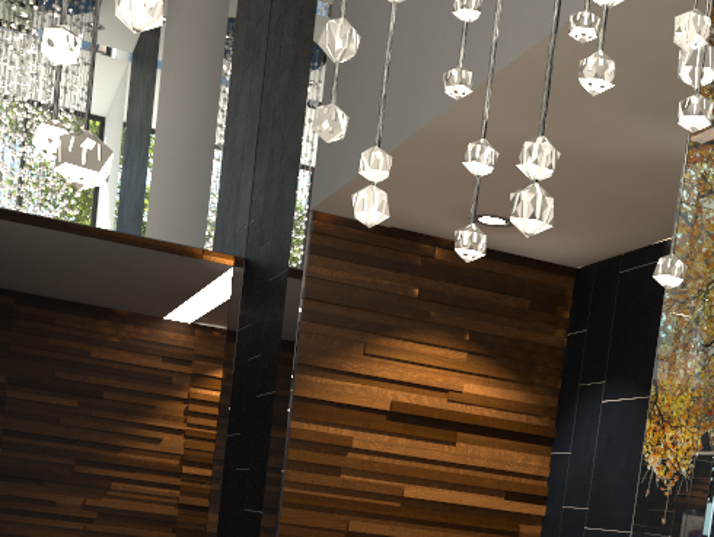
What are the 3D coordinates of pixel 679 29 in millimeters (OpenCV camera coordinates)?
(293, -207, 1236)

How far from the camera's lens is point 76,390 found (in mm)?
9625

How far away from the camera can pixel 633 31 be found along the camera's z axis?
136 inches

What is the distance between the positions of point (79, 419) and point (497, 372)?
458 centimetres

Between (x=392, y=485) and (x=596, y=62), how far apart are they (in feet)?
14.7

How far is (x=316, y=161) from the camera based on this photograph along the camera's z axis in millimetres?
5865

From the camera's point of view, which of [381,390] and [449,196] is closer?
[449,196]

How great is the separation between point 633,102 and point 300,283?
2.22m

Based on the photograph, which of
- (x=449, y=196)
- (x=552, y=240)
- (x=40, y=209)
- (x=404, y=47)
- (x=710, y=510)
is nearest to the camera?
(x=710, y=510)

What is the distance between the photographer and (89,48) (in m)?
7.07

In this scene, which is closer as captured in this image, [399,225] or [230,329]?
[399,225]

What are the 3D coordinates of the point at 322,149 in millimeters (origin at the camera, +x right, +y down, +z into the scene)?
(-136, -471, 5791)

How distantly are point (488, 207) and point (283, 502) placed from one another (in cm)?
153

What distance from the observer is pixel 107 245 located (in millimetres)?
7392

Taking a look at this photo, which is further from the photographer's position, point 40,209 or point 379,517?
point 40,209

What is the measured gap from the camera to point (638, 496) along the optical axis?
8.48 feet

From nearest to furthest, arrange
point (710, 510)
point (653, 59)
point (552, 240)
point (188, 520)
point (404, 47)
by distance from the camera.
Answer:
point (710, 510), point (653, 59), point (404, 47), point (552, 240), point (188, 520)

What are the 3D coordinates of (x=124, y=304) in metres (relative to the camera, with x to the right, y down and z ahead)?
(-1.65, 0.28, 9.50)

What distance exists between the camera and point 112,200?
275 inches

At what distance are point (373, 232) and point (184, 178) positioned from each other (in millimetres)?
1561

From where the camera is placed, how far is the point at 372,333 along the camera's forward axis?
5.84 metres

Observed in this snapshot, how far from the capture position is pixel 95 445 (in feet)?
31.6

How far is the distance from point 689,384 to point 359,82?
10.1 ft
